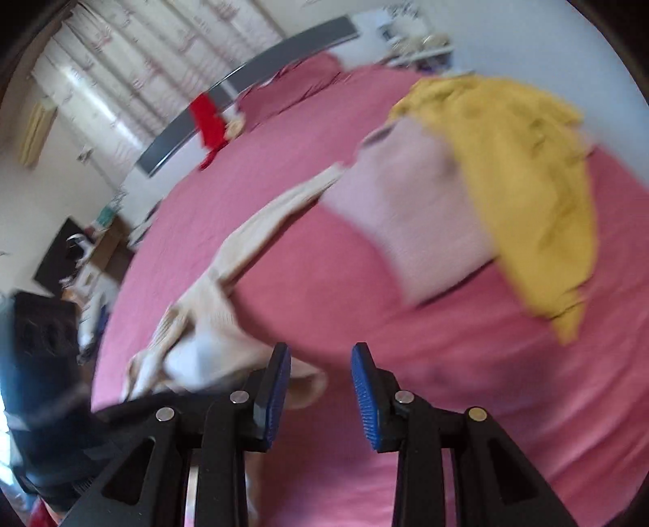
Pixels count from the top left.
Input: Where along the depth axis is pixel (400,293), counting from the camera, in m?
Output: 0.246m, roughly.
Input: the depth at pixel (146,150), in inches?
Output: It's about 51.2in away.
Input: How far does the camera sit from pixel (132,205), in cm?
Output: Roughly 162.0cm from the viewpoint.
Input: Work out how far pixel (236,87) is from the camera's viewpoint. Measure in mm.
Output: Its depth is about 1119mm.
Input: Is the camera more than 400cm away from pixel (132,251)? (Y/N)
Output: N
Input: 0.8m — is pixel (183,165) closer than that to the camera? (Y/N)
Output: N
